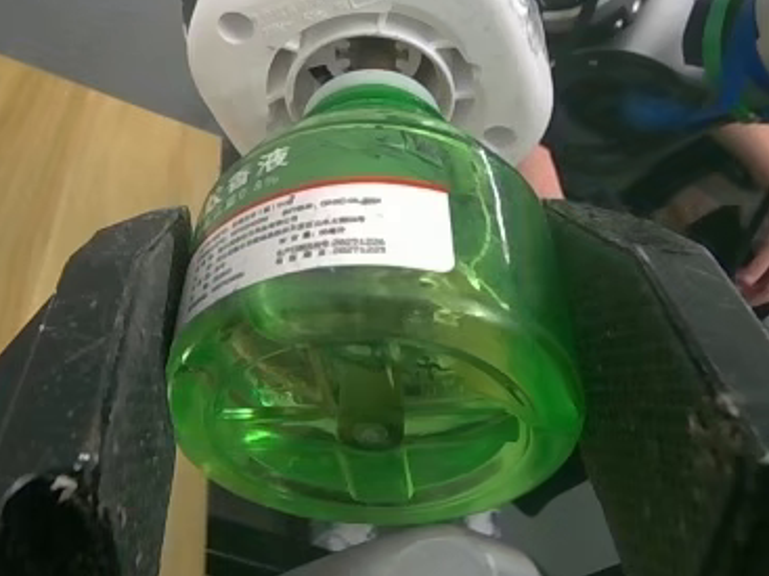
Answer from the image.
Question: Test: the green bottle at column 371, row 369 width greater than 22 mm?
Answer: Yes

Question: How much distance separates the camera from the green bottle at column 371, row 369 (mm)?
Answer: 79 mm

